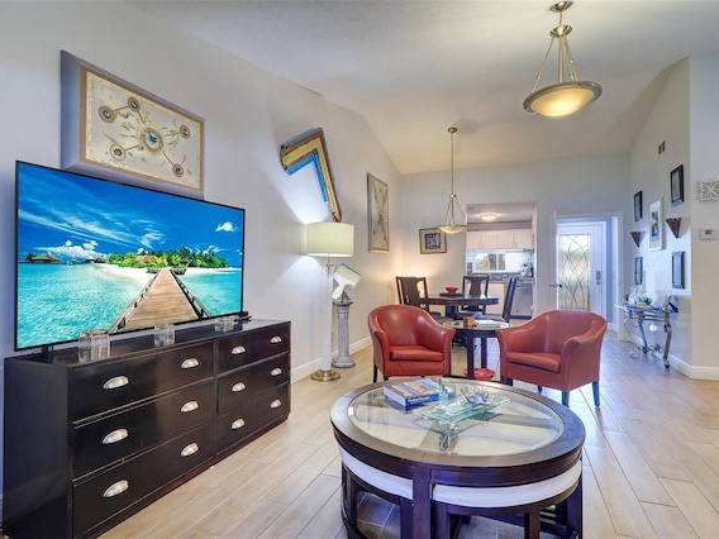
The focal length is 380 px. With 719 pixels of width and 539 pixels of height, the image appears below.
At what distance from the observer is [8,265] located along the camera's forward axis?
71.2 inches

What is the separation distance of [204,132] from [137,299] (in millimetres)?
1367

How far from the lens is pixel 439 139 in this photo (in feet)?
19.2

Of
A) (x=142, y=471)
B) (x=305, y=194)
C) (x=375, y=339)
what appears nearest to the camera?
(x=142, y=471)

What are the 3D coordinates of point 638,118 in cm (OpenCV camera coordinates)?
(382, -207, 508)

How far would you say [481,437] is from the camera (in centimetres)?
164

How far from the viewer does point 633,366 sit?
443 centimetres

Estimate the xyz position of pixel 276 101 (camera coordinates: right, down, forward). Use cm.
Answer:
(-80, -162, 368)

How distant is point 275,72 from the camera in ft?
11.8

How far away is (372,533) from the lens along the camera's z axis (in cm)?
167

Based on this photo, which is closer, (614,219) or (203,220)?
(203,220)

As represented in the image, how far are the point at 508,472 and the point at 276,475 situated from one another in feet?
4.59

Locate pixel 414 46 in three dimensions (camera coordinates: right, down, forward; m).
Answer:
(0.48, -1.95, 3.29)

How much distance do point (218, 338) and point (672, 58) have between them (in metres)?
5.10

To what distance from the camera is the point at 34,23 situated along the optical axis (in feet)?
6.24

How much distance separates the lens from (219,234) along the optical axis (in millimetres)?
2823

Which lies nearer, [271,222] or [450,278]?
[271,222]

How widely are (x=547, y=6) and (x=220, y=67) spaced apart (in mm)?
2594

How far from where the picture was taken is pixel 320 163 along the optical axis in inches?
167

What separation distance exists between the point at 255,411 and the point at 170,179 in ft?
5.42

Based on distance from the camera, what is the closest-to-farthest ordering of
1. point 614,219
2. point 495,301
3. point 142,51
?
point 142,51
point 495,301
point 614,219

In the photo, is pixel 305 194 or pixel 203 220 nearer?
pixel 203 220

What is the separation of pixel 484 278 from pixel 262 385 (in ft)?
13.5
